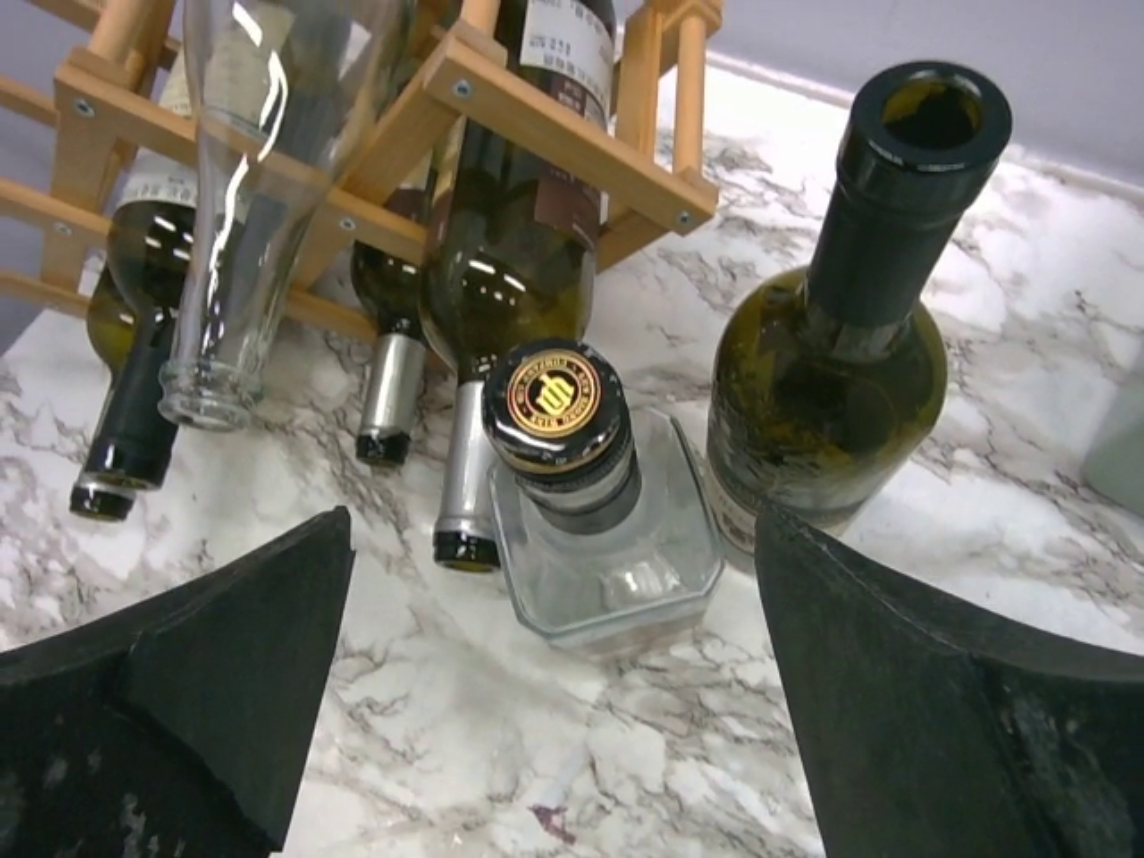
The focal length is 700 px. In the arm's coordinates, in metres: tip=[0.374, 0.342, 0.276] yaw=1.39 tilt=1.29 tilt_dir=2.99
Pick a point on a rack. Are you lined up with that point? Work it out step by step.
Rack: at (100, 111)
Where the gripper would land if it went straight down: (582, 581)
Offset right in the picture ~ -0.180 m
Offset up in the picture ~ 0.182 m
Picture right, in the arm's axes = (cos(yaw), sin(yaw)) = (cos(1.39), sin(1.39)) = (0.180, 0.984)
Picture up, in the arm's axes = (-sin(yaw), cos(yaw)) = (-0.984, 0.180)
Move = offset right * picture right + offset up * picture up = -0.180 * (0.180, 0.984) + 0.182 * (-0.984, 0.180) = (-0.211, -0.144) m
Target = tip + move = (0.374, 0.342) + (-0.211, -0.144) = (0.163, 0.198) m
Distance to move = sqrt((-0.211)**2 + (-0.144)**2) = 0.255 m
Lined up (within 0.02 m)? 0.255 >= 0.02, so no
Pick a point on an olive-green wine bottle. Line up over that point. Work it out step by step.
Olive-green wine bottle: at (828, 388)
Where the gripper would land if it went straight down: (582, 581)
Offset right in the picture ~ 0.074 m
Offset up in the picture ~ 0.051 m
Picture right, in the arm's axes = (cos(yaw), sin(yaw)) = (cos(1.39), sin(1.39)) = (0.180, 0.984)
Picture up, in the arm's axes = (-sin(yaw), cos(yaw)) = (-0.984, 0.180)
Move = offset right * picture right + offset up * picture up = 0.074 * (0.180, 0.984) + 0.051 * (-0.984, 0.180) = (-0.037, 0.082) m
Target = tip + move = (0.374, 0.342) + (-0.037, 0.082) = (0.337, 0.424) m
Distance to move = sqrt((-0.037)**2 + 0.082**2) = 0.090 m
Lined up before the move (within 0.02 m)? 0.090 >= 0.02, so no
